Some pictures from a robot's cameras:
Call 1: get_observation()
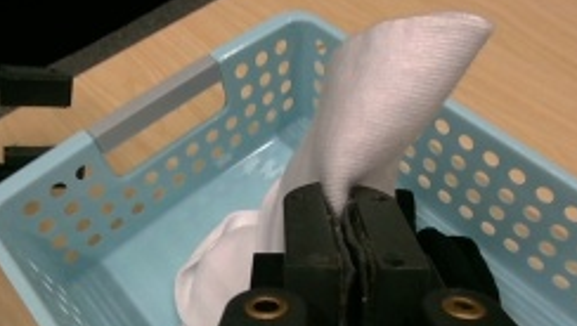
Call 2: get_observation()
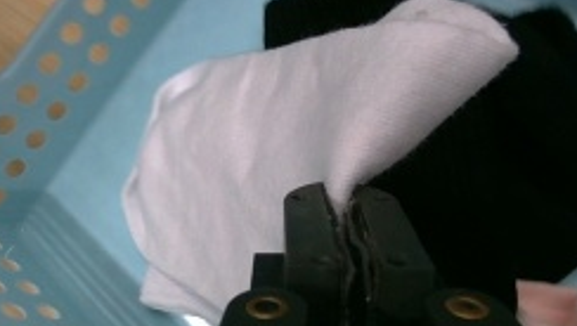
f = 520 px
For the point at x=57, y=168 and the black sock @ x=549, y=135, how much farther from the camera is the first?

The distance from the camera to the point at x=57, y=168 exceeds that to the black sock @ x=549, y=135 by 8.6 cm.

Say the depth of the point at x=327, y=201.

In camera coordinates, the point at x=327, y=201 has a depth of 10.7 cm.

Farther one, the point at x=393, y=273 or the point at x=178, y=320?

Measured from the camera, the farther of the point at x=393, y=273 and the point at x=178, y=320 is the point at x=178, y=320.

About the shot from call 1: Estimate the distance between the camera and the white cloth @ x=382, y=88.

The photo places the white cloth @ x=382, y=88 at a depth of 10.0 cm.

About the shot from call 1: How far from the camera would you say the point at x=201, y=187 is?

From the lens, the point at x=201, y=187 is about 33.0 cm away.

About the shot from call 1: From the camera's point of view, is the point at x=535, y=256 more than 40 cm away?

No

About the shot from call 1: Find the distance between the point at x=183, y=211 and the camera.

Measured from the camera, the point at x=183, y=211 is 32.1 cm away.

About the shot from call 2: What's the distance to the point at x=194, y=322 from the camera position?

The range from the camera to the point at x=194, y=322 is 18.7 cm.

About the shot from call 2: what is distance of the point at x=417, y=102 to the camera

Along the camera's viewing axis, the point at x=417, y=102 is 10.2 cm out.

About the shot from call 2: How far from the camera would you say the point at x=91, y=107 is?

The point at x=91, y=107 appears at a camera distance of 22.8 cm.

